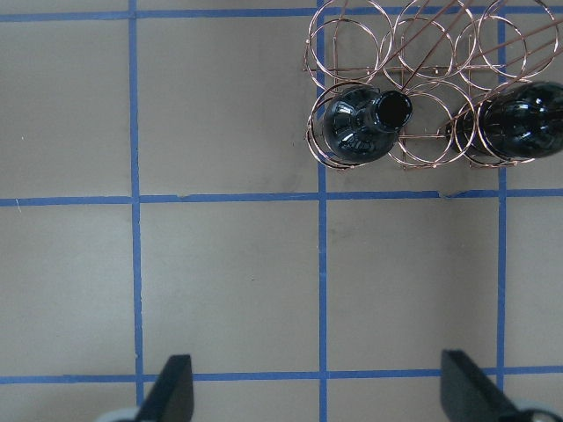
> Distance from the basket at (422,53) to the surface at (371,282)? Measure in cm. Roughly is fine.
About 31 cm
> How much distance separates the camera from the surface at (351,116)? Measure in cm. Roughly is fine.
About 35 cm
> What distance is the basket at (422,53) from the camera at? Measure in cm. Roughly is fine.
About 53 cm
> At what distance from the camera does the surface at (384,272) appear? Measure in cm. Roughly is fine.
About 54 cm
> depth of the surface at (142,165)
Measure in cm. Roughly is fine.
About 53 cm
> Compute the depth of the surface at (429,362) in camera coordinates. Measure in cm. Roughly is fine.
About 54 cm
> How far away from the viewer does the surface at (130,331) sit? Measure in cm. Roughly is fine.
About 54 cm
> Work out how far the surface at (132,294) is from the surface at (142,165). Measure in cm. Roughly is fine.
About 17 cm
